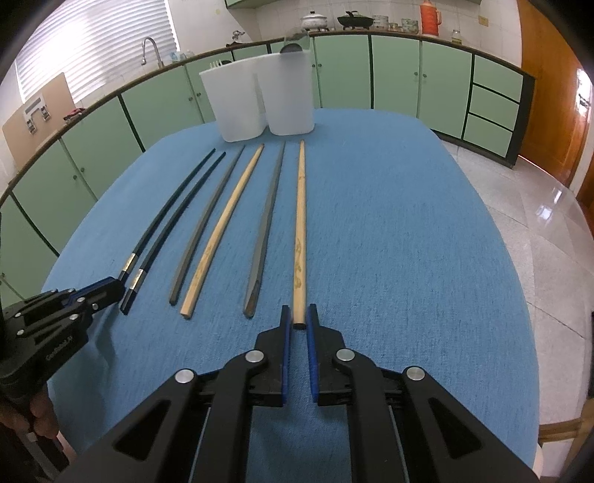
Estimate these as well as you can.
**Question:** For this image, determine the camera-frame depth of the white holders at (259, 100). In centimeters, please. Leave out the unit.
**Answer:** 26.0

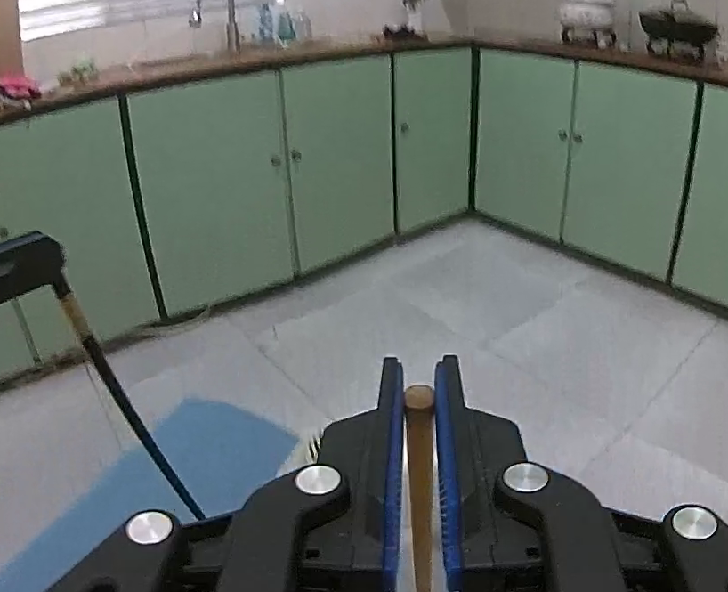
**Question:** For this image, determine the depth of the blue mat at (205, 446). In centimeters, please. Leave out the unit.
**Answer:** 57.6

